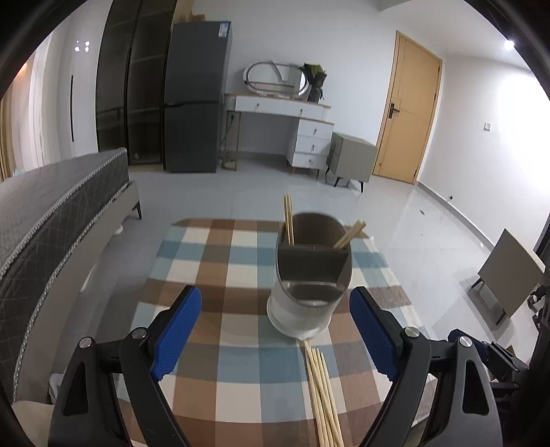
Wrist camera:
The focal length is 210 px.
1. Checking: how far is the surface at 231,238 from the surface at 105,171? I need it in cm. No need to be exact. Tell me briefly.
Close to 72 cm.
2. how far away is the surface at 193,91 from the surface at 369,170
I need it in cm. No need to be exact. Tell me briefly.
Close to 167 cm.
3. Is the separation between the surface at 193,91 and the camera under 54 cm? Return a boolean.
False
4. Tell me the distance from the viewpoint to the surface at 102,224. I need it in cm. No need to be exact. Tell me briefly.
The depth is 68 cm.
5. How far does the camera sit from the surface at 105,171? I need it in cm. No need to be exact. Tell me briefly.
Looks like 68 cm.
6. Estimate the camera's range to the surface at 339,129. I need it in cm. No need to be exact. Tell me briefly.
The camera is 213 cm from the surface at 339,129.
